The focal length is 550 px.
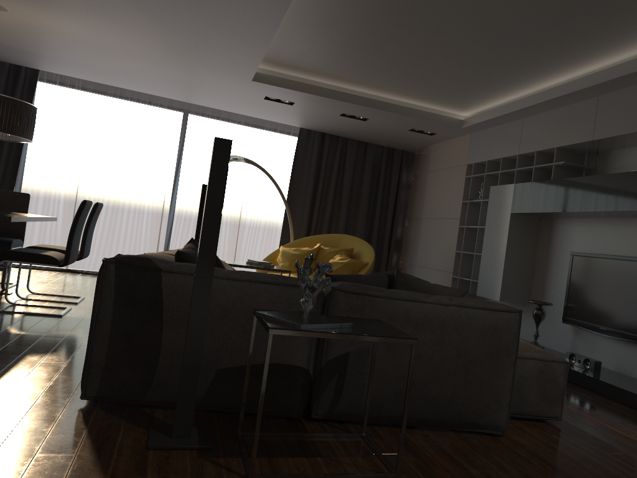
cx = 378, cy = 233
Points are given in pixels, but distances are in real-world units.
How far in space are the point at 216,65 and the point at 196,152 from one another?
275 cm

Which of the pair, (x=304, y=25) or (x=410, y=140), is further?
(x=410, y=140)

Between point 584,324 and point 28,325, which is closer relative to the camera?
point 28,325

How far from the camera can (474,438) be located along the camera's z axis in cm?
281

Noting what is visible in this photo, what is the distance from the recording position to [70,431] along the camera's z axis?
2221 mm

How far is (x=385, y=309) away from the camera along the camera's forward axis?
2.76 m

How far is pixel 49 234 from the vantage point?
726cm

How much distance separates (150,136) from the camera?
771cm

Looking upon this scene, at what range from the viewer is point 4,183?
6917mm

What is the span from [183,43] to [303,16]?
1280 millimetres

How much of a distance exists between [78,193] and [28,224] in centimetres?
71

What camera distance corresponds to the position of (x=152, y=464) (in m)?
2.02

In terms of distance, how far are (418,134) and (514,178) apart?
6.54 ft

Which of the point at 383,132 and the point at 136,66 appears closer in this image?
the point at 136,66

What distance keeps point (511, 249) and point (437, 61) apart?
7.06ft

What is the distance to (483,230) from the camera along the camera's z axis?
654cm

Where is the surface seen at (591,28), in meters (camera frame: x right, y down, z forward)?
(1.55, -1.49, 3.99)

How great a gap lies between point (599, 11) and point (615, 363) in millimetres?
2893

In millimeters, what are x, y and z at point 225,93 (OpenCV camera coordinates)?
(-1857, -1704, 6640)

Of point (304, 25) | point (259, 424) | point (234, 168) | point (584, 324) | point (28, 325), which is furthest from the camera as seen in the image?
point (234, 168)

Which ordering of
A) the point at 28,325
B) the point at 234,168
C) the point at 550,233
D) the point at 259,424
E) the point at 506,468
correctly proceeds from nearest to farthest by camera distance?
the point at 259,424, the point at 506,468, the point at 28,325, the point at 550,233, the point at 234,168

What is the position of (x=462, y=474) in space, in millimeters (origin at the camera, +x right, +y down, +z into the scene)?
(354, 1022, 2321)

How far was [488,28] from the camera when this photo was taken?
4.23 meters
